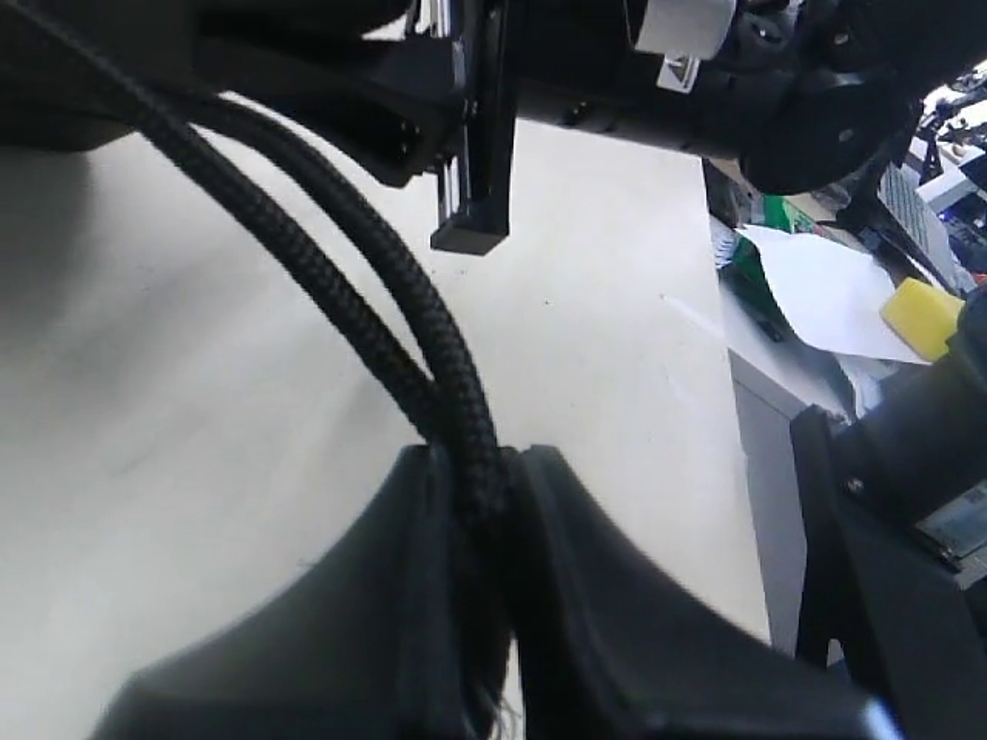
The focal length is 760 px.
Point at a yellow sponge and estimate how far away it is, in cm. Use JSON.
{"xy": [918, 316], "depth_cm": 100.5}
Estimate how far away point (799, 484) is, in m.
0.464
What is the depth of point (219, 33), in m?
0.210
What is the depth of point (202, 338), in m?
0.303
